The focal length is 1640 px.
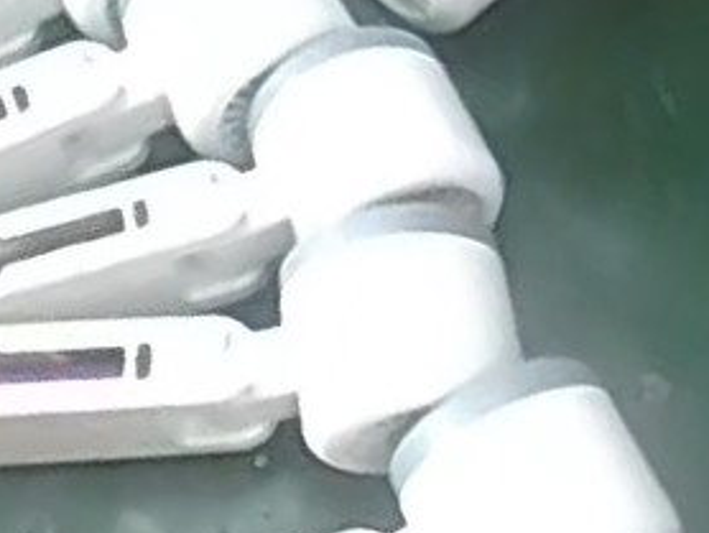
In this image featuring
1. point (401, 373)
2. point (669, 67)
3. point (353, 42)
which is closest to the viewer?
point (401, 373)

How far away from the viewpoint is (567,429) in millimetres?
393

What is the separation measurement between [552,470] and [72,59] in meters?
0.180

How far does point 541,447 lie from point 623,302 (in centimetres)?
8.9

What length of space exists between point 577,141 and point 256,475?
0.457 ft

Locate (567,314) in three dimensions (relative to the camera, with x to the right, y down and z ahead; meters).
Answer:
(0.060, 0.014, 0.464)

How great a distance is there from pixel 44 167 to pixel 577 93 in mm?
159

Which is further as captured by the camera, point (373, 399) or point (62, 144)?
point (62, 144)

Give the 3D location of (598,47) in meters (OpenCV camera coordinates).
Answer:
(0.076, -0.069, 0.508)

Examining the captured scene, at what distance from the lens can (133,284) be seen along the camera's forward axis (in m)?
0.438

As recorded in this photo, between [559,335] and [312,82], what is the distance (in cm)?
9.9

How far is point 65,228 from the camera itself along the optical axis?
0.439m

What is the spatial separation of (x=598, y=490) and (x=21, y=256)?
0.532 ft

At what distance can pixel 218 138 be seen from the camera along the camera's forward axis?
46.8 centimetres

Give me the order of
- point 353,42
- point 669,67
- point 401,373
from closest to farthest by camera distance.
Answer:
point 401,373
point 353,42
point 669,67

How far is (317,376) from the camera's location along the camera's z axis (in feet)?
1.366

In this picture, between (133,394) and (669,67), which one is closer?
(133,394)

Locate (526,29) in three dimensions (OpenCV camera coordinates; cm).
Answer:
(5.3, -7.4, 50.6)

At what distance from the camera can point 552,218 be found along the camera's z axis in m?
0.479

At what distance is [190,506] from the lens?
44.4cm

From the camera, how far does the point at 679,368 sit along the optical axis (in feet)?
1.495

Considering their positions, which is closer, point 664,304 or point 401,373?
point 401,373

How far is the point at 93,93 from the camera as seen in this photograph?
1.517ft
